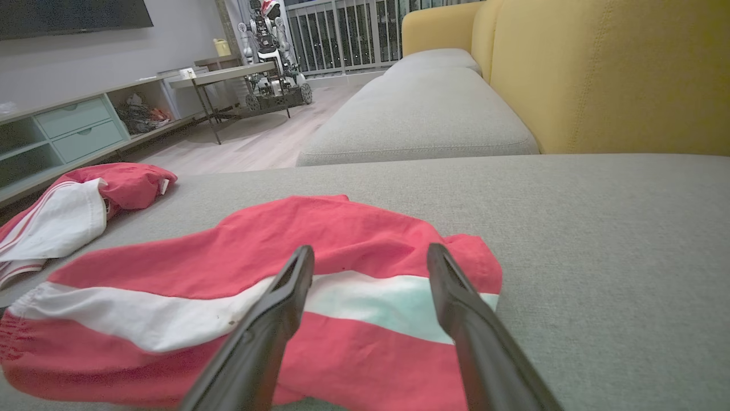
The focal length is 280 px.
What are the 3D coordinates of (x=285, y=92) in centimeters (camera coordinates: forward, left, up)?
(288.8, 82.5, 141.0)

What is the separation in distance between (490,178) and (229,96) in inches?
144.38

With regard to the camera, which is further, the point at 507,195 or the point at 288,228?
the point at 507,195

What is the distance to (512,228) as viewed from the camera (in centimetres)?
26.0

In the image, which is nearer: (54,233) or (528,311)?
(528,311)

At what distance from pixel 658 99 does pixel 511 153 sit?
23.8cm

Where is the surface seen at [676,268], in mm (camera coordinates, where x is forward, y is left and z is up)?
(203, -237, -30)

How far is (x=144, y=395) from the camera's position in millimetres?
153

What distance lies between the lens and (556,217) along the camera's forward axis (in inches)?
10.44

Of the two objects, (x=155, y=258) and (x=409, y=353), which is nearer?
(x=409, y=353)

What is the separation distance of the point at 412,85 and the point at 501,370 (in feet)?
3.678

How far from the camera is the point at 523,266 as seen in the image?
221 mm

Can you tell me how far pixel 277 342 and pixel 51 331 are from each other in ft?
0.586

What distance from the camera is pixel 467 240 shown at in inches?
7.95

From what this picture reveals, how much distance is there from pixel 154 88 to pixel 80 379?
2.869 metres

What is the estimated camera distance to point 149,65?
7.854ft

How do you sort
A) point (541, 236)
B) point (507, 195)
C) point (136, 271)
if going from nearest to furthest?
point (136, 271)
point (541, 236)
point (507, 195)

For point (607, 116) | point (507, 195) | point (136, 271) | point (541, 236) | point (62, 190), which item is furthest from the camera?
point (607, 116)

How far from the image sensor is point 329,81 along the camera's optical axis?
12.738 feet

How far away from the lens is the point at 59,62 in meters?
1.767

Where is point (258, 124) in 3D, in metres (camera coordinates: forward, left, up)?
(2.569, 0.984, 0.959)

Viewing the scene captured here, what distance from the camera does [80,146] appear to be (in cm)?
171.5

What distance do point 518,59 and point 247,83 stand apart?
2926 mm
